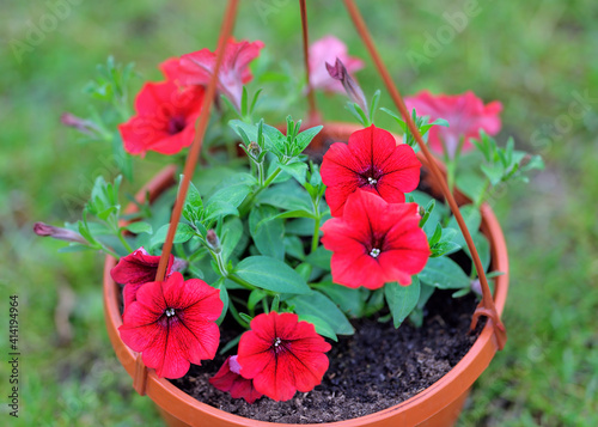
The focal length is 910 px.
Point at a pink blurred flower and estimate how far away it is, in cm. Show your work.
Position in the image: (207, 63)
Endpoints: (163, 72), (258, 55)
Apparent span = √((258 − 163)² + (72 − 55)²) = 97 px
Physical span ≈ 6.7 cm
Depth = focal length × physical span / apparent span = 910 × 6.7 / 97 = 62.9 cm
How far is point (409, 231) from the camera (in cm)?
53.3
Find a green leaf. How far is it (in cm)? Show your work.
Position in the image: (272, 275)
Endpoints: (238, 264), (310, 290)
Apparent span = √((310 − 238)² + (290 − 264)²) = 77 px
Physical span ≈ 5.0 cm
Depth = focal length × physical span / apparent span = 910 × 5.0 / 77 = 59.1 cm
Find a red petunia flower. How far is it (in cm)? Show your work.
Position in the image: (376, 242)
Endpoints: (322, 241), (427, 243)
Apparent span = √((427 − 322)² + (243 − 241)²) = 105 px
Physical span ≈ 6.2 cm
Depth = focal length × physical span / apparent span = 910 × 6.2 / 105 = 53.7 cm
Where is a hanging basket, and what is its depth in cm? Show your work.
Position in the image: (402, 414)
Endpoints: (115, 346), (495, 342)
Apparent span = √((495 − 115)² + (346 − 342)²) = 380 px
Physical span ≈ 24.5 cm
Depth = focal length × physical span / apparent span = 910 × 24.5 / 380 = 58.7 cm
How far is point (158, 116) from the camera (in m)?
0.653
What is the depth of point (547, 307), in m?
0.775
